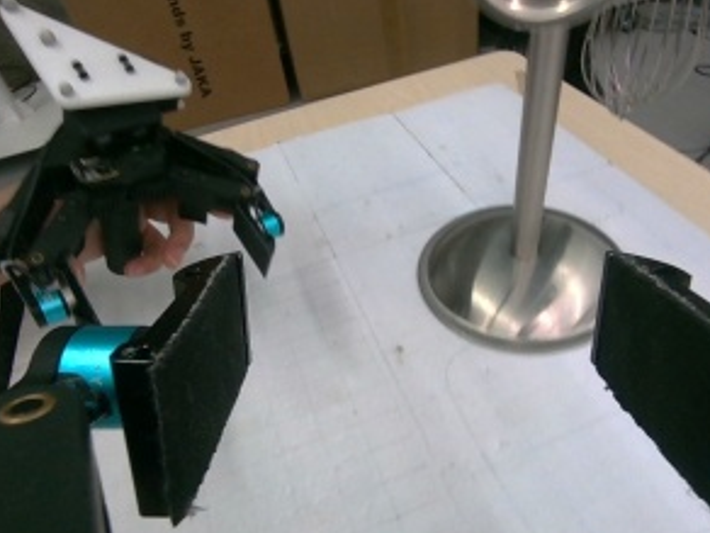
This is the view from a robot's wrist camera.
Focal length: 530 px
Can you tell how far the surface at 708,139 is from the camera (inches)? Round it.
It's 59 inches away.
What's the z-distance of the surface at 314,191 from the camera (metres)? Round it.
That's 0.49 metres.
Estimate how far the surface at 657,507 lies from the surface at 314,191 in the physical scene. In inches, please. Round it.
Somewhere around 14 inches.
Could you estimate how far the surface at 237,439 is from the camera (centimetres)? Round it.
I'd estimate 31 centimetres.
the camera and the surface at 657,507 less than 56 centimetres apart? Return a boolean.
true
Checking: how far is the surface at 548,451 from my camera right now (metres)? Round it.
Maybe 0.28 metres.
